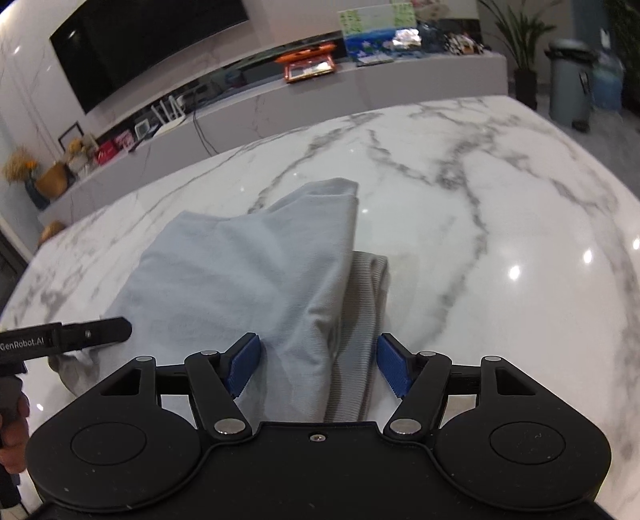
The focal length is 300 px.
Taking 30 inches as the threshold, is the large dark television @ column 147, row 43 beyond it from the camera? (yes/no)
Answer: yes
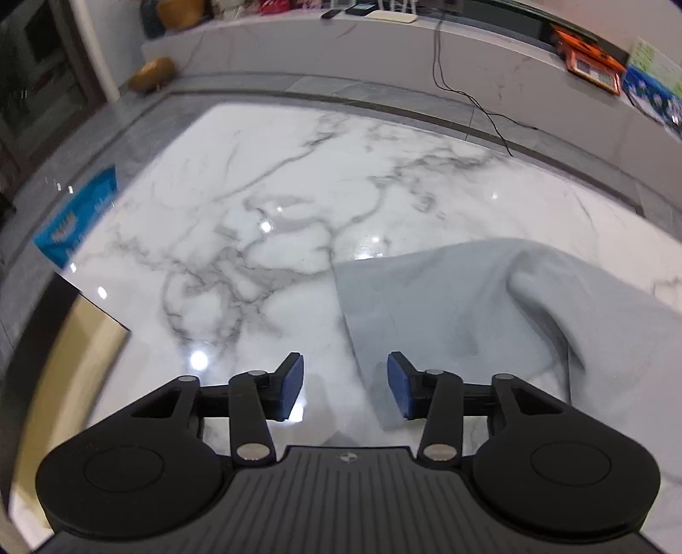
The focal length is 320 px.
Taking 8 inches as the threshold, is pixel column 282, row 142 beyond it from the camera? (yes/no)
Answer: yes
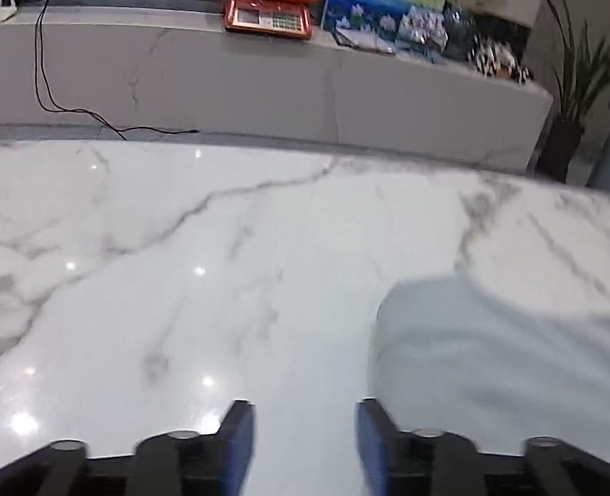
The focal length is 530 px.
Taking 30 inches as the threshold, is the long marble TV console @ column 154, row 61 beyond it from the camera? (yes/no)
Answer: yes
